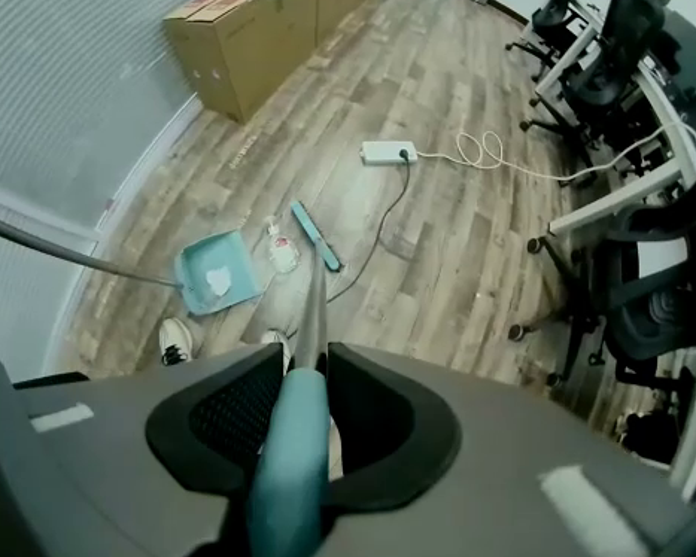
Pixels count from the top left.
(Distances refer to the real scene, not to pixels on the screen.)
How much is the distance from the spot at pixel [449, 323] to the spot at pixel [276, 329]?
598 mm
Is the spot at pixel [467, 118] further away from the camera than the spot at pixel [276, 329]? Answer yes or no.
Yes
The spot at pixel [467, 118] to the spot at pixel [394, 127], how far?
457 mm
